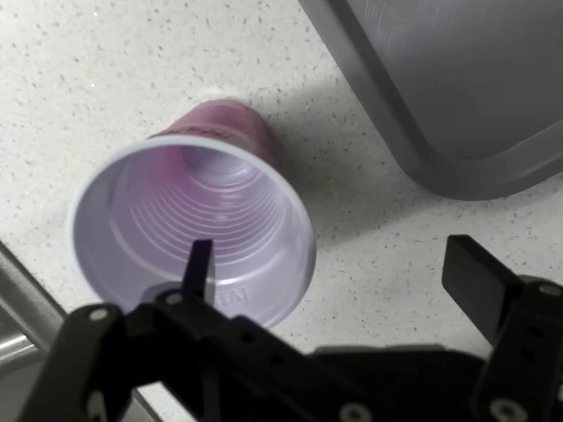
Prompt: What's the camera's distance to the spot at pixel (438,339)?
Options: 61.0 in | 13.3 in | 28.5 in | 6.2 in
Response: 13.3 in

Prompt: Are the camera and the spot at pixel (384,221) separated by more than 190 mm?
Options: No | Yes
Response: Yes

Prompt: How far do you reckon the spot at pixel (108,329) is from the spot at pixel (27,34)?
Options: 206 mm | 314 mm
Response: 206 mm

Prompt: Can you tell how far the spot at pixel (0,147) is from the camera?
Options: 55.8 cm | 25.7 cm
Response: 25.7 cm

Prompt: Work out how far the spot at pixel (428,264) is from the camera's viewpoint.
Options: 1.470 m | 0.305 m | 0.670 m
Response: 0.305 m

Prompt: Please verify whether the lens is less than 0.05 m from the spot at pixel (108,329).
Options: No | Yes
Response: No

